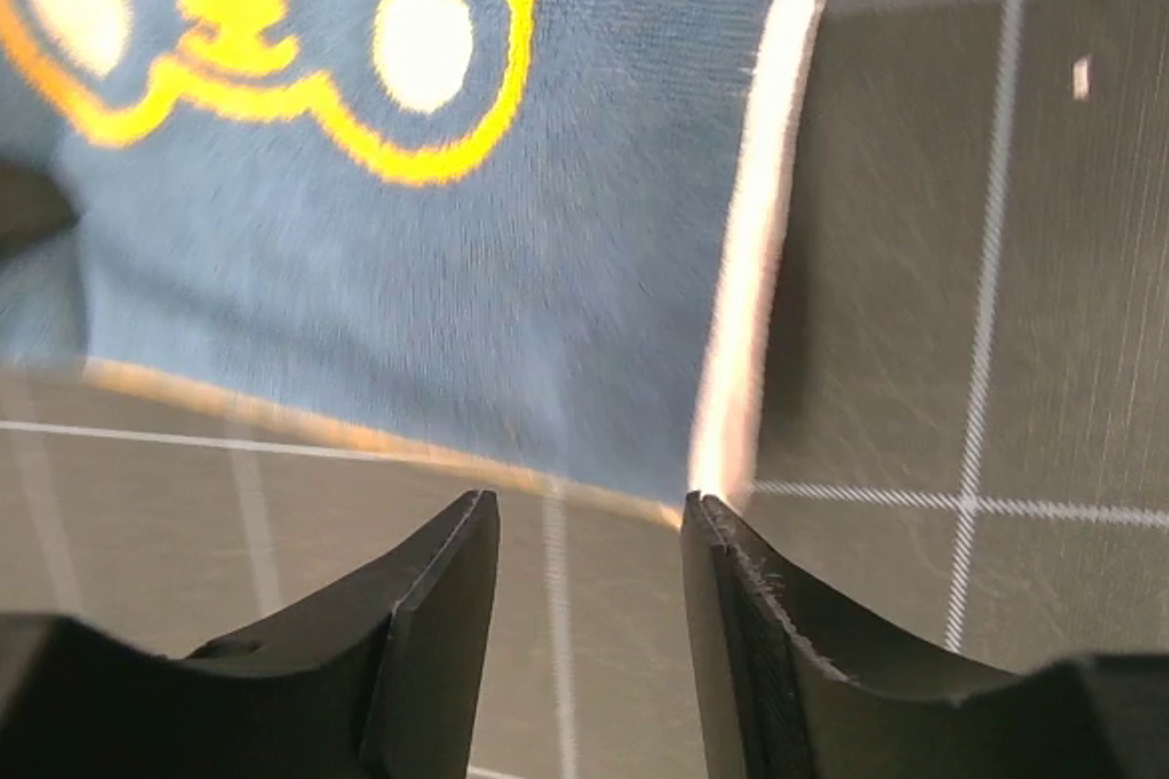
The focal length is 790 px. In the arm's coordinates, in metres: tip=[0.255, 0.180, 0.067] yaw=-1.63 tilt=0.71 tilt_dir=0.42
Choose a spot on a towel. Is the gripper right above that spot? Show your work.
Towel: pixel (435, 201)
Where the gripper would land: (656, 451)
Gap right in the picture ≈ -0.054 m
Gap up in the picture ≈ 0.058 m
Picture right, in the arm's axes = (cos(yaw), sin(yaw)) = (cos(-1.63), sin(-1.63)) = (-0.059, -0.998)
Picture up, in the arm's axes = (-sin(yaw), cos(yaw)) = (0.998, -0.059)
Move = gap right × picture right + gap up × picture up = -0.054 × (-0.059, -0.998) + 0.058 × (0.998, -0.059) = (0.061, 0.050) m
Goal = tip + move = (0.255, 0.180) + (0.061, 0.050) = (0.316, 0.230) m
Length of the move = √(0.061² + 0.050²) = 0.079 m
Lined up (within 0.02 m)? 0.079 ≥ 0.02, so no
